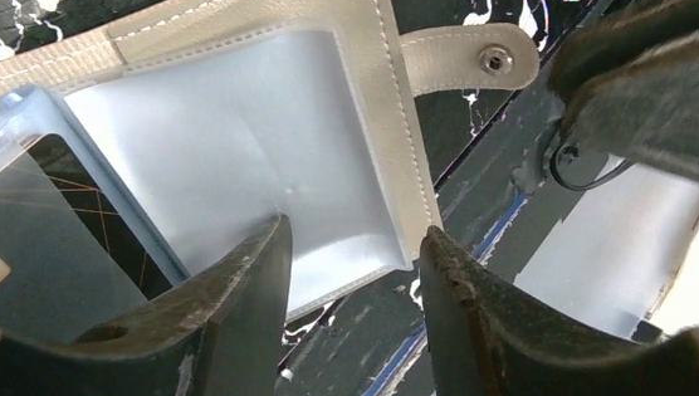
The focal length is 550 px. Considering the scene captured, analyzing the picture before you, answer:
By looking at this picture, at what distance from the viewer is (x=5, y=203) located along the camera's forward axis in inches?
3.98

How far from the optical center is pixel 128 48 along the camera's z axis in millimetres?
112

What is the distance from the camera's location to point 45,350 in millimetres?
39

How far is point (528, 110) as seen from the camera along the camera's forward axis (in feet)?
0.894

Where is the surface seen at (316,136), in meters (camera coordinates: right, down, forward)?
(-0.008, -0.016, 0.138)

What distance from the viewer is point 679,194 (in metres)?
0.567

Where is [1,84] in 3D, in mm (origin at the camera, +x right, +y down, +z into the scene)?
(-69, -23, 108)

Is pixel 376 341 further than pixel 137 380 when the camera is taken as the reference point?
Yes

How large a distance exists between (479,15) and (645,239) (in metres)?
0.418

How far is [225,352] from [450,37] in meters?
0.104

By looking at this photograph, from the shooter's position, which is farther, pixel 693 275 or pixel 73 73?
pixel 693 275

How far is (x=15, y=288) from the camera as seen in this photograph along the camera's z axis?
10.7 centimetres

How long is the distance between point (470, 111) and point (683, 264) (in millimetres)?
592

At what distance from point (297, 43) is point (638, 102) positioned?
7.2 cm

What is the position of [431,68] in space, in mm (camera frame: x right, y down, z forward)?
(23, -36, 151)

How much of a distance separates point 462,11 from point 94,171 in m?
0.148

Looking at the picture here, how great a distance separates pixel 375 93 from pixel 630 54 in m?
0.059

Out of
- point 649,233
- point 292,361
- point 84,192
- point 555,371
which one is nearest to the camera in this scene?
point 555,371

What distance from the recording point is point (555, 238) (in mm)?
358

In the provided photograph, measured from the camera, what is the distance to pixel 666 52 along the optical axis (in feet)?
0.288

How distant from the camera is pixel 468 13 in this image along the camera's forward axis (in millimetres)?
208

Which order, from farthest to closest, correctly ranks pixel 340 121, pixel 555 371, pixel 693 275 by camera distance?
pixel 693 275 > pixel 340 121 > pixel 555 371

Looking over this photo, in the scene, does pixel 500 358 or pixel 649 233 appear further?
pixel 649 233
